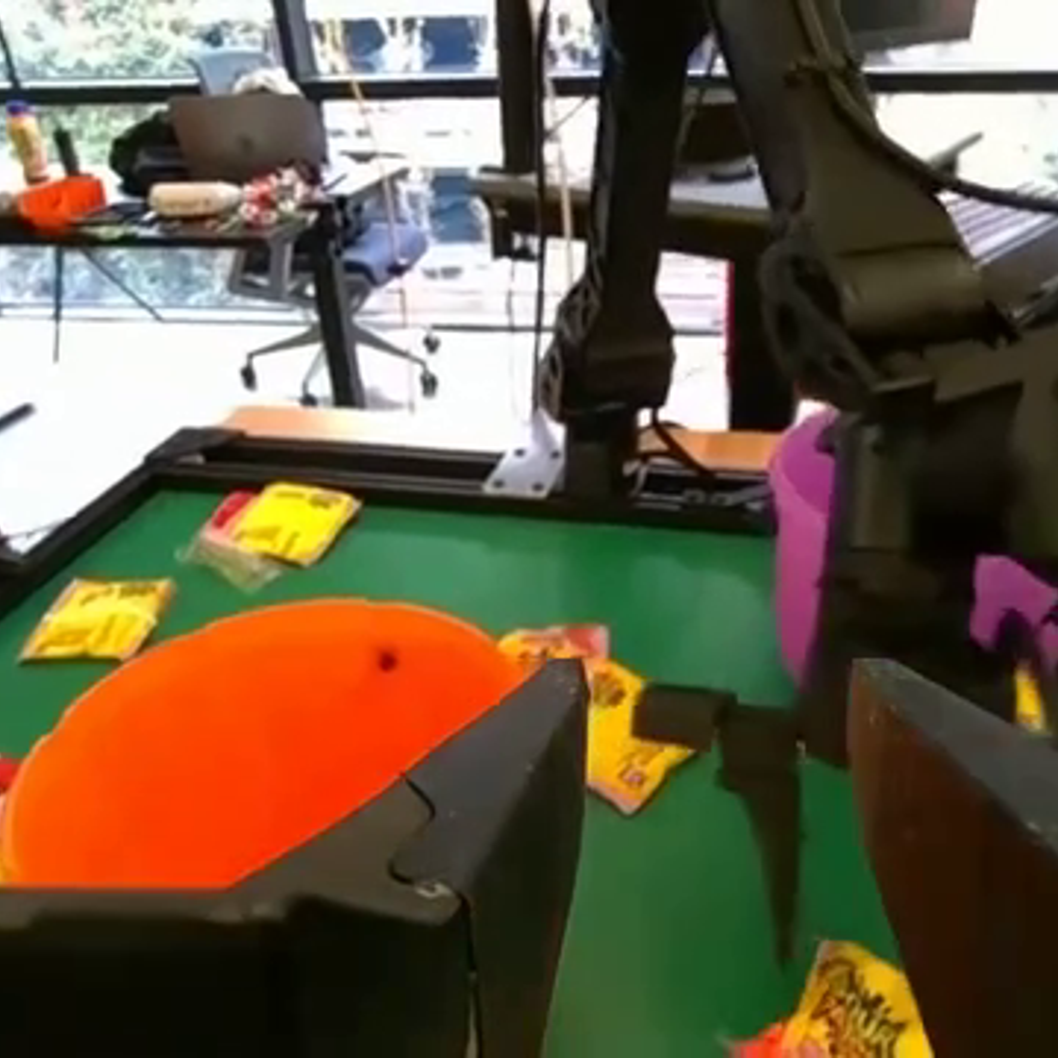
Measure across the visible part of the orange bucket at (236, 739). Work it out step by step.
Physical size ≈ 16.9 cm
Opposite edges: (6, 876), (447, 618)
Size in pixels = √((447 - 6)² + (876 - 618)²) = 511 px
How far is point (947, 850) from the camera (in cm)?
7.9
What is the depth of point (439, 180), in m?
3.300
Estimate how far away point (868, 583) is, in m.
0.339
